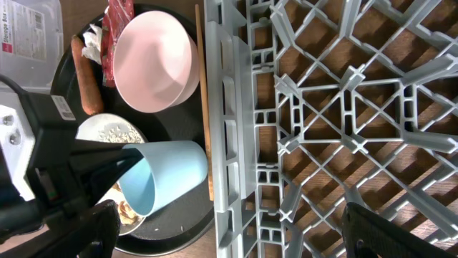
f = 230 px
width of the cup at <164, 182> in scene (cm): 7
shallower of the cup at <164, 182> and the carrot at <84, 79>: cup
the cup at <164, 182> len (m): 0.10
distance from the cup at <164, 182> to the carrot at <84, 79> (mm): 243
